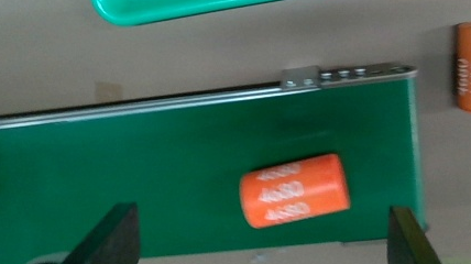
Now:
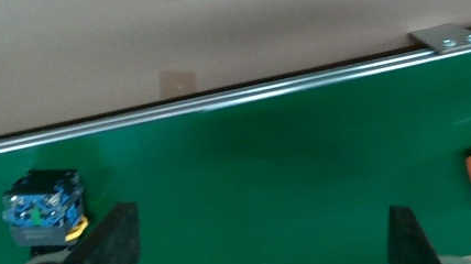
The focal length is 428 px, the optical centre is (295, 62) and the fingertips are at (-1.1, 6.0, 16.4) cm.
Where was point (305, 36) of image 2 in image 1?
[206, 65]
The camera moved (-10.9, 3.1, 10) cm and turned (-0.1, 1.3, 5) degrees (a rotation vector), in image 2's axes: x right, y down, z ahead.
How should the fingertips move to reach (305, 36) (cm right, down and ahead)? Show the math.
Same point in image 1: (206, 65)
Lens distortion: small
Without the rotation = (206, 65) rotated by (0.1, -1.3, -5) degrees = (196, 72)
Parallax in x = 196 - 305 = -109 px
Pixels from centre = 196 - 295 = -99 px
Depth = (focal length * move right - pixels from centre * move ahead) / parallax = (428 * (-10.9) - (-99) * 10) / (-109) = (-4665.2 - (-990)) / (-109) = -3675.2 / (-109) = 33.7 cm
Right of the camera = (x - centre x) * depth / focal length = (305 - 295) * 33.7 / 428 = 0.8 cm
Down from the camera = (y - centre y) * depth / focal length = (36 - 62) * 33.7 / 428 = -2.0 cm
Offset = (right, down, depth) - fingertips = (0.8, -2.0, 33.7) - (-1.1, 6.0, 16.4) = (1.9, -8.0, 17.3) cm
Between the fingers? no
